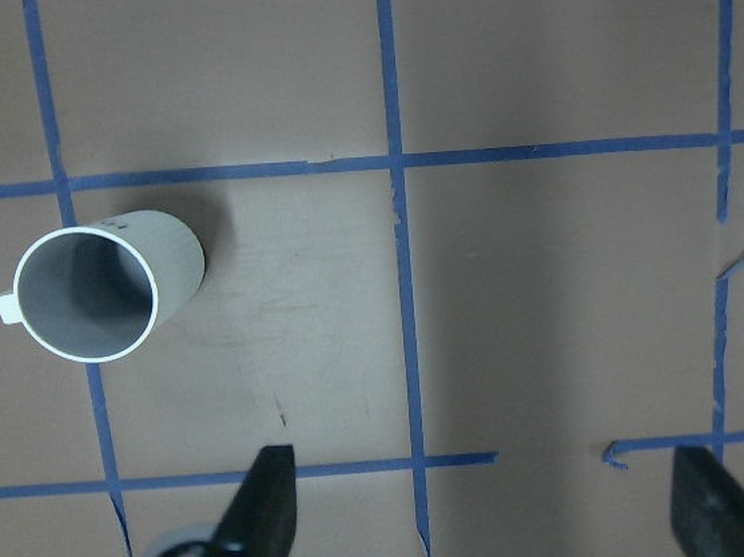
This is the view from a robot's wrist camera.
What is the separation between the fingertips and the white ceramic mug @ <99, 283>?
36.6 cm

